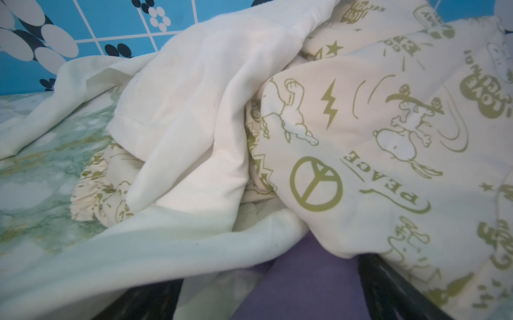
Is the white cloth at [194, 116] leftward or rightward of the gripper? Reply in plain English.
To reach the white cloth at [194, 116], the hand has to go left.
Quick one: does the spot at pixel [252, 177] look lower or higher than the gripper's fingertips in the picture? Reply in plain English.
In the picture, the spot at pixel [252, 177] appears higher than the gripper's fingertips.
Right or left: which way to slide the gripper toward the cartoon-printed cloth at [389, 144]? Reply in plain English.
The lateral correction needed for the cartoon-printed cloth at [389, 144] is to the right.
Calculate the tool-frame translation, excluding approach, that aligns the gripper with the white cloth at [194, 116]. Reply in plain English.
The alignment correction needed for the white cloth at [194, 116] in the gripper frame is 5.6 cm left and 5.0 cm up.
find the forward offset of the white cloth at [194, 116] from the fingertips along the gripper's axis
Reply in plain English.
Only counting the approach direction, the white cloth at [194, 116] is forward of the fingertip plane by 7.6 cm.
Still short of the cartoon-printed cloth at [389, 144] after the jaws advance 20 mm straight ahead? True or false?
true
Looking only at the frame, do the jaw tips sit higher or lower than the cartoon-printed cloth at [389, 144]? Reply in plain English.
The jaw tips are lower in the frame.
